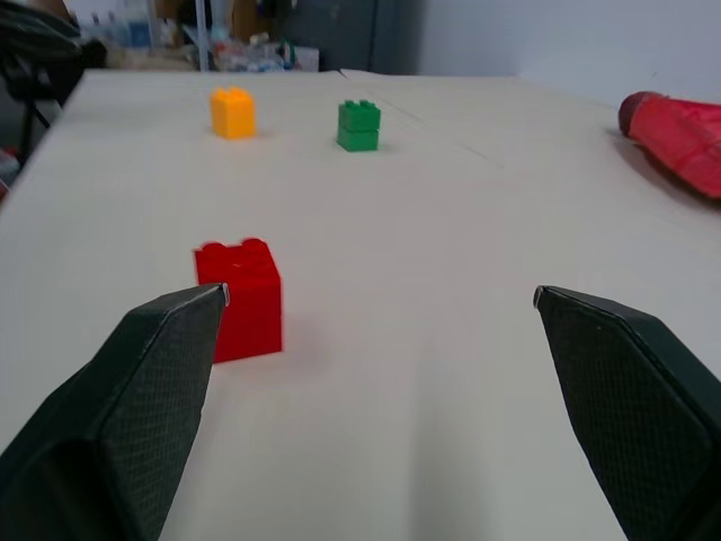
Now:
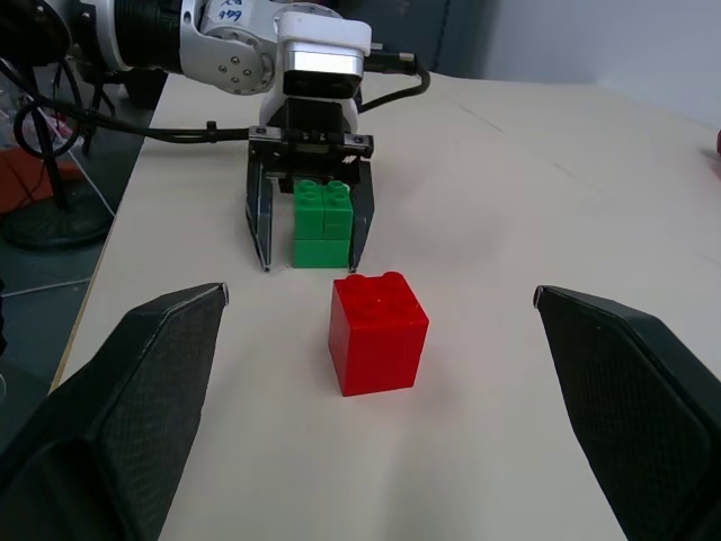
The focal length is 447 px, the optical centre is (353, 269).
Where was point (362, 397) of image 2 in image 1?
[232, 365]
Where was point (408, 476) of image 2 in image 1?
[266, 433]
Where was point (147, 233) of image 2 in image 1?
[31, 229]
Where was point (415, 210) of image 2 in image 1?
[318, 194]
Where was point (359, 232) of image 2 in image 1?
moved
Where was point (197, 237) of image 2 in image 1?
[86, 230]
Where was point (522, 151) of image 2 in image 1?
[435, 137]
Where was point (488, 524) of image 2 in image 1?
[337, 469]
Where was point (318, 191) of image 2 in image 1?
moved
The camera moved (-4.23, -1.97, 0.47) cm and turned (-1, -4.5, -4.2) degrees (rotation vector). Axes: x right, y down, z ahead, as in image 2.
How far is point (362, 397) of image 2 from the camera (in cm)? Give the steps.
In image 1: (232, 365)
Lens distortion: small
With the camera's turn undone = (232, 365) rotated by (1, 4.5, 4.2) degrees = (263, 348)
Shift in x = 263 − 362 = -99 px
Pixels from centre = 263 − 353 = -90 px
Depth = (focal length × move right − pixels from centre × move ahead) ÷ shift = (447 × (-4.23) − (-90) × 0.47) ÷ (-99) = (-1890.81 − (-42.3)) ÷ (-99) = -1848.51 ÷ (-99) = 18.7 cm
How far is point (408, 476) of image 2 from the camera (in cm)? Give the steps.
In image 1: (266, 433)
Lens distortion: small
With the camera's turn undone = (266, 433) rotated by (1, 4.5, 4.2) degrees = (291, 417)
Shift in x = 291 − 408 = -117 px
Pixels from centre = 291 − 353 = -62 px
Depth = (focal length × move right − pixels from centre × move ahead) ÷ shift = (447 × (-4.23) − (-62) × 0.47) ÷ (-117) = (-1890.81 − (-29.14)) ÷ (-117) = -1861.67 ÷ (-117) = 15.9 cm
